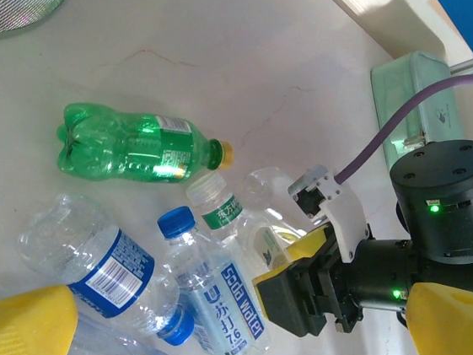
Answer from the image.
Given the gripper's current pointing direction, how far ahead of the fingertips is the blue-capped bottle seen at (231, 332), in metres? 0.137
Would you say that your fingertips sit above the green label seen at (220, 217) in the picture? no
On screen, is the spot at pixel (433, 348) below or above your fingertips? below
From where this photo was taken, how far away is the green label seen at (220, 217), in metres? 0.333
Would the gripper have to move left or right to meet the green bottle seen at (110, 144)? left
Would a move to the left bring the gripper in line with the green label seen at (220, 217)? yes
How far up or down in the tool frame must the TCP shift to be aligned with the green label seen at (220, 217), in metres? down by 0.108
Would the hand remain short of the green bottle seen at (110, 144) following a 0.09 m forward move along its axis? yes
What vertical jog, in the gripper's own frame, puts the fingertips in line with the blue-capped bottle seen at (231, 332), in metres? down by 0.181
